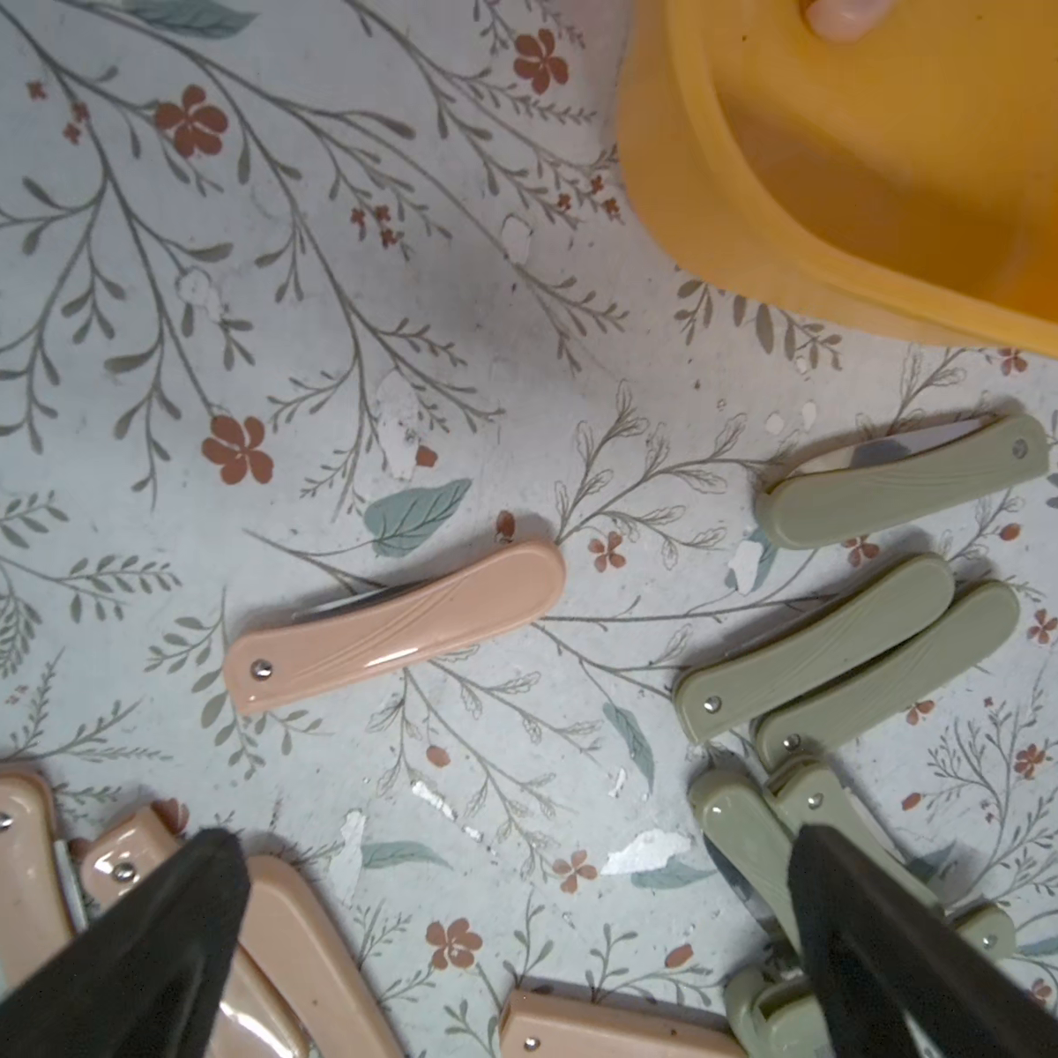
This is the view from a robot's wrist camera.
Tell me if the single pink knife at <394, 622> would slide into a 0.9 cm opening without touching the sides. Return a boolean. If it isn't there, say "n/a".

false

